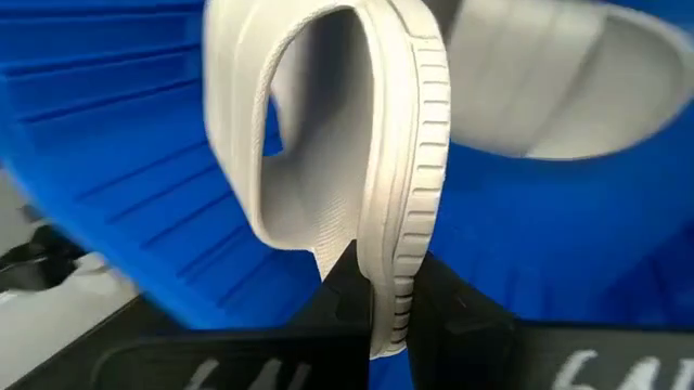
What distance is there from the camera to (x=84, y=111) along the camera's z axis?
24.8cm

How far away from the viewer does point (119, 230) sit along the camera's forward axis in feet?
0.766

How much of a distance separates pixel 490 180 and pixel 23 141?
13.23 inches

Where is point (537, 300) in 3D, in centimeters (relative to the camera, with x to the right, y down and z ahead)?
(15.2, 8.7, 29.0)

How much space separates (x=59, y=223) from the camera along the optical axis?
0.231 metres

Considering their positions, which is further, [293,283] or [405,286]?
[293,283]

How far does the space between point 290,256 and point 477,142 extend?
14.8cm

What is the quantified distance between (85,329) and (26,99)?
2182mm

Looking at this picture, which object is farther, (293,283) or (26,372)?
(26,372)

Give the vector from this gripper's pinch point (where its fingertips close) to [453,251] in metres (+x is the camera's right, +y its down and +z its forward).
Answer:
(0.077, 0.030, 0.198)

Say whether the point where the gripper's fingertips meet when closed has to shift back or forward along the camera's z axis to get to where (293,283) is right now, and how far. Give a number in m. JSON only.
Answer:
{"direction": "forward", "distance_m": 0.131}

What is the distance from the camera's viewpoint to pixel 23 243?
602 millimetres

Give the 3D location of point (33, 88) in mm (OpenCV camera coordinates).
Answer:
(-199, -67, 216)

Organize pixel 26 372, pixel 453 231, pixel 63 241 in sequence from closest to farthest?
pixel 453 231 → pixel 63 241 → pixel 26 372

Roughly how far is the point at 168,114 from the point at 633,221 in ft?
1.236

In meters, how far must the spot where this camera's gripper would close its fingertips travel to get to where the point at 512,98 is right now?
0.134

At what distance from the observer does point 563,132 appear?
19.8cm

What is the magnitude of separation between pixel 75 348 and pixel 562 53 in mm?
2307

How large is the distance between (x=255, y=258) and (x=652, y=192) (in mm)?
280

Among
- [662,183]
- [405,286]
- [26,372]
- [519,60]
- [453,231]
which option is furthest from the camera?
[26,372]

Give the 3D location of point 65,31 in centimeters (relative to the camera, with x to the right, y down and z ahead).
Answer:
(-17.7, -10.1, 21.5)

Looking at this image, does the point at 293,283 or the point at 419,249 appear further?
the point at 293,283

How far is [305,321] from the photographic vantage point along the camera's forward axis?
0.199ft

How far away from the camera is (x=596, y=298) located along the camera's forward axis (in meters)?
0.287

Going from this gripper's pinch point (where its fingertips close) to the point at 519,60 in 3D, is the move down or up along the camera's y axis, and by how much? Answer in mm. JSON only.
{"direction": "up", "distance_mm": 89}

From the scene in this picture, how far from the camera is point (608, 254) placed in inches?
10.78

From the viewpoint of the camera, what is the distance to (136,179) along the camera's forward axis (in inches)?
10.29
